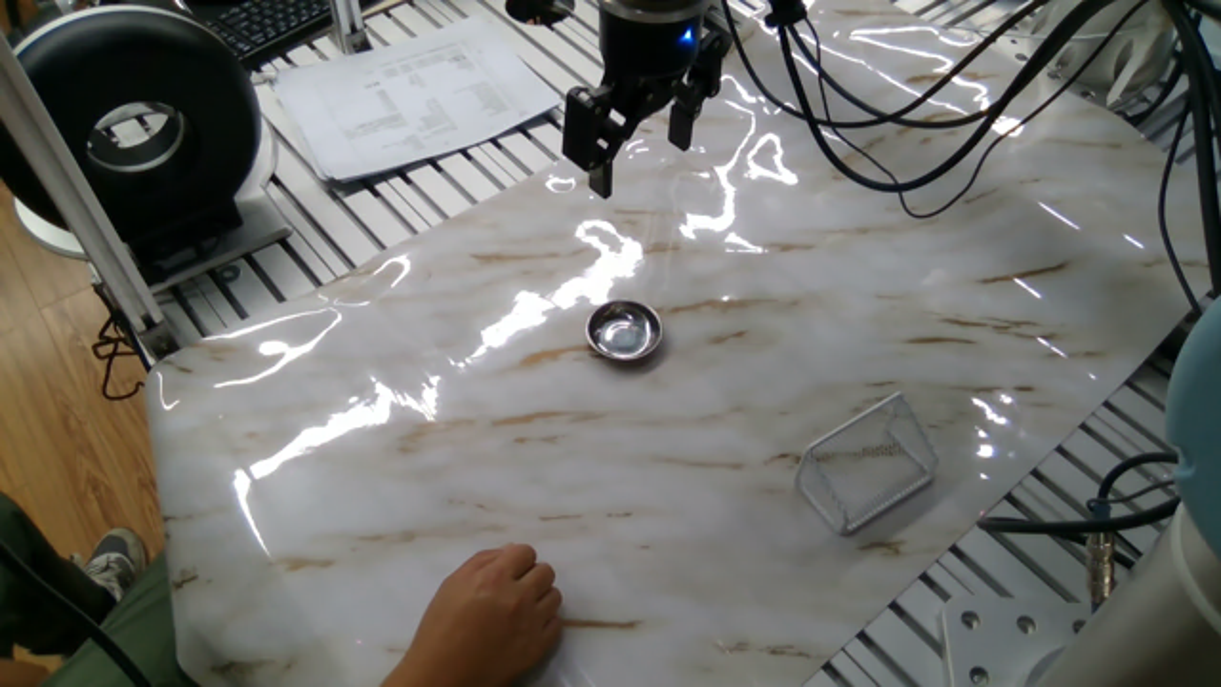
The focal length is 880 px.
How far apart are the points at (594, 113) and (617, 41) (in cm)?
5.3
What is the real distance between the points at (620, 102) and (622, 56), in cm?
3.9
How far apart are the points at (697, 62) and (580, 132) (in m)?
0.130
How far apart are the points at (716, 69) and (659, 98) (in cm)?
6.1
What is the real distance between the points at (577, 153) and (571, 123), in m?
0.024
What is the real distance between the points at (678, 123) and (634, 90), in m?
0.097
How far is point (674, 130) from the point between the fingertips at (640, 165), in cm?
4.5
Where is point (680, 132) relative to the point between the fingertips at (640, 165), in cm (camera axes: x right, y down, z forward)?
3.4, -2.9, 0.7
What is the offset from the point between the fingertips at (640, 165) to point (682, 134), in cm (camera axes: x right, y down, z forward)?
3.6, -2.7, 0.6
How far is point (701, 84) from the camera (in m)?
0.730
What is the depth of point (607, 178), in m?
0.707
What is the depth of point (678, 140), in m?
0.761
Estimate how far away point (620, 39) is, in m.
0.620
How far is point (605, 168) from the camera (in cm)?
69.8
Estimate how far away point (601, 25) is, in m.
0.632
